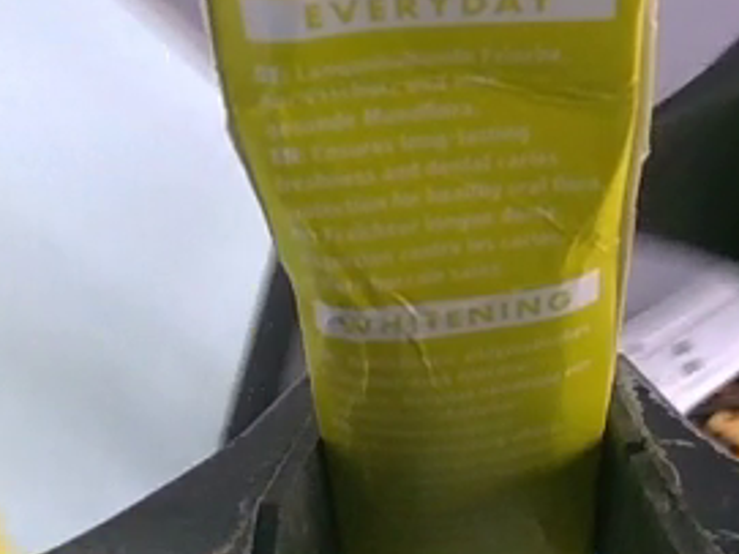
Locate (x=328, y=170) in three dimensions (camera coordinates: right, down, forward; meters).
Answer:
(-0.003, -0.009, 0.090)

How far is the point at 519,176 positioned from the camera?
92 mm

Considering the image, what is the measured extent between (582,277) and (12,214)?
1.428ft

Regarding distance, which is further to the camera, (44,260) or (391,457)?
(44,260)

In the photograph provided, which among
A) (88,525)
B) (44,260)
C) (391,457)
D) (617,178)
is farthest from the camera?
(44,260)

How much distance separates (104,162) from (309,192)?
1.590 ft

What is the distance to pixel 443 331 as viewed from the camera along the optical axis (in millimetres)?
102

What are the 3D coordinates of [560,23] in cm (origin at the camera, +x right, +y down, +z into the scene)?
(1.5, -2.0, 8.2)

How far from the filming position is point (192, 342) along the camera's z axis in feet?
1.79

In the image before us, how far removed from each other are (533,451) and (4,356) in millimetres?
385

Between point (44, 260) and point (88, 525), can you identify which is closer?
point (88, 525)

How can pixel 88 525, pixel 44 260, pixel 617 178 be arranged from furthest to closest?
pixel 44 260 > pixel 88 525 > pixel 617 178

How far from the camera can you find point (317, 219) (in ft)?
0.30

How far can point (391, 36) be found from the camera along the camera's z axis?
0.08 m

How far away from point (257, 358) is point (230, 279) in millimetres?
46

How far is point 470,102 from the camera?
87 millimetres

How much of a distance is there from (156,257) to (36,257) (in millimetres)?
70

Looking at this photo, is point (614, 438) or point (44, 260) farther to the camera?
point (44, 260)

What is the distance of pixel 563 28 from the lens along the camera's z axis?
8.3 cm

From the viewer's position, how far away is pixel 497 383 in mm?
107

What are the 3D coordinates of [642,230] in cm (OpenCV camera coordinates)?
(5.9, -1.0, 22.7)

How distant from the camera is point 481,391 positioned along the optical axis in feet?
0.35

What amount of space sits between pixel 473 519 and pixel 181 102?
0.53 meters
